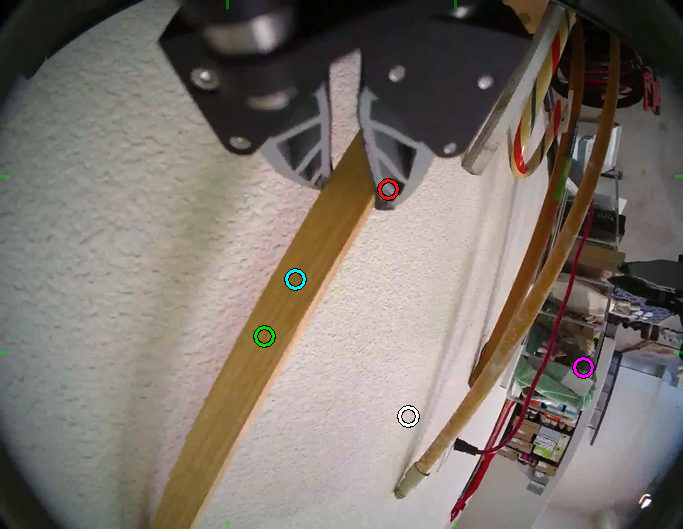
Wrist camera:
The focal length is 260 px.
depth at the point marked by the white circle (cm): 33.0
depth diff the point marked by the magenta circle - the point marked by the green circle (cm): 70.6
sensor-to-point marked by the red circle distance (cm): 10.2
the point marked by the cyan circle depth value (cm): 10.5
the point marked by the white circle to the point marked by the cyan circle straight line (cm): 31.3
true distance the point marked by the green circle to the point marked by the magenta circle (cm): 121.1
